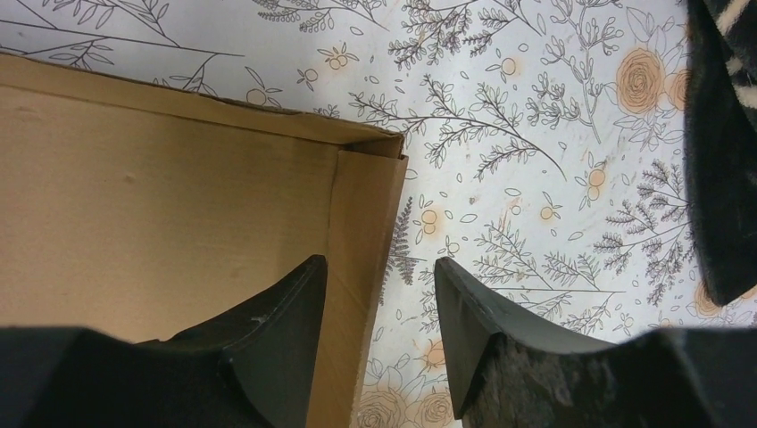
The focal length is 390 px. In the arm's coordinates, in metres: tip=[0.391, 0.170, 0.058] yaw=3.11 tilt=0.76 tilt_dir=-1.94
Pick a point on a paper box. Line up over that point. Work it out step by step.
Paper box: pixel (177, 191)
Spot straight below the gripper: (350, 237)
Error right in the image ≈ -0.080 m
Error up in the image ≈ 0.027 m
Image right, in the arm's axes = (cos(yaw), sin(yaw)) = (cos(3.11), sin(3.11)) = (-1.000, 0.032)
Image up, in the arm's axes = (-sin(yaw), cos(yaw)) = (-0.032, -1.000)
Move = error right × image right + error up × image up = -0.080 × (-1.000, 0.032) + 0.027 × (-0.032, -1.000) = (0.079, -0.030) m
Target = tip + move = (0.391, 0.170) + (0.079, -0.030) = (0.470, 0.140) m
Length of the move = √(0.079² + (-0.030)²) = 0.085 m
Lined up before the move (within 0.02 m)? 0.085 ≥ 0.02, so no
